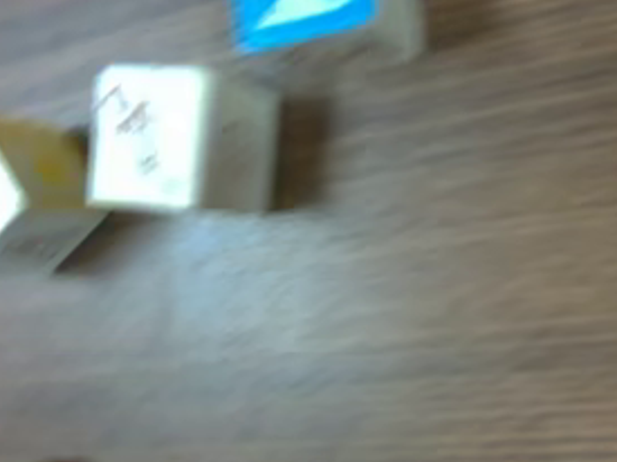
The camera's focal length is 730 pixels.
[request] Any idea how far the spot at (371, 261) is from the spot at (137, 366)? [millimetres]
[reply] Roughly 74 millimeters.
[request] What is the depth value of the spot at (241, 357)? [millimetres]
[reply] Roughly 190 millimeters.
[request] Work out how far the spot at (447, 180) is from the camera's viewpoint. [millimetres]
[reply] Roughly 164 millimeters.
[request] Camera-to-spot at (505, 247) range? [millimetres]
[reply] Roughly 158 millimeters.
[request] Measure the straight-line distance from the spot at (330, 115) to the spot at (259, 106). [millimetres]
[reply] Roughly 17 millimeters.
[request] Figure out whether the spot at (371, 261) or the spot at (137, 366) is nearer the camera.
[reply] The spot at (371, 261).
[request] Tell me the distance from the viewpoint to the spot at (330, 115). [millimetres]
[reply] Roughly 178 millimeters.
